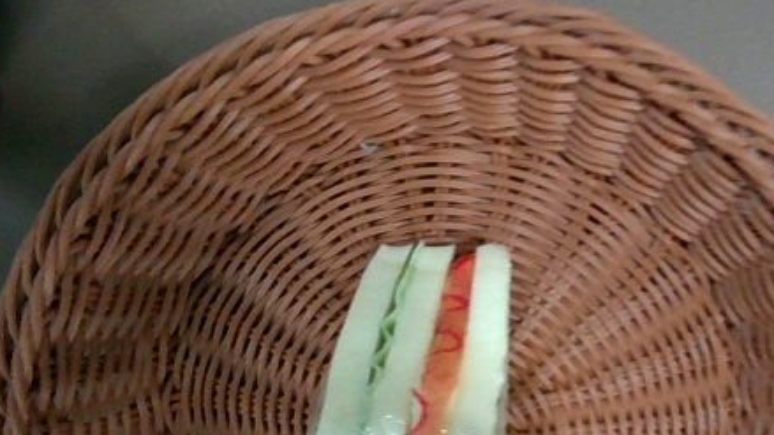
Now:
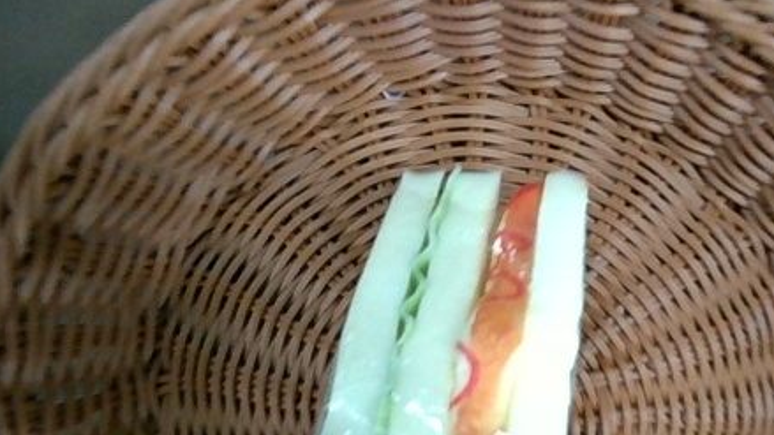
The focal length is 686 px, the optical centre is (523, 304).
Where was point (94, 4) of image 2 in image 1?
[106, 65]
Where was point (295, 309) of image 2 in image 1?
[287, 336]
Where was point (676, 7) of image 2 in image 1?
[610, 78]
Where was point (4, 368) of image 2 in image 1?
[39, 396]
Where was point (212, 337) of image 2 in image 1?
[216, 361]
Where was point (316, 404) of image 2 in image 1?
[307, 419]
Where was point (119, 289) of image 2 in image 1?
[134, 323]
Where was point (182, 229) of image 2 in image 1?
[187, 268]
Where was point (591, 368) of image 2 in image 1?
[547, 390]
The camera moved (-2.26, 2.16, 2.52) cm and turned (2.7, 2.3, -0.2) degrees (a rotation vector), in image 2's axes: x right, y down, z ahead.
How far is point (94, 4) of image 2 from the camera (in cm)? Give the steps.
Same point in image 1: (106, 65)
Lens distortion: small
Without the rotation = (106, 65) rotated by (-2.7, -2.3, 0.2) degrees = (75, 94)
Shift in y = 94 - 4 = 90 px
Pixels from centre = 94 - 304 = -210 px
Depth = (focal length × move down - pixels from centre × move ahead) / shift = (686 × 2.16 - (-210) × 2.52) / 90 = (1481.76 - (-529.2)) / 90 = 2010.96 / 90 = 22.3 cm
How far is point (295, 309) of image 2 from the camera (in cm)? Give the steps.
Same point in image 1: (287, 336)
Lens distortion: small
Without the rotation = (287, 336) rotated by (-2.7, -2.3, 0.2) degrees = (255, 368)
Shift in y = 368 - 309 = 59 px
Pixels from centre = 368 - 304 = 64 px
Depth = (focal length × move down - pixels from centre × move ahead) / shift = (686 × 2.16 - 64 × 2.52) / 59 = (1481.76 - 161.28) / 59 = 1320.48 / 59 = 22.4 cm
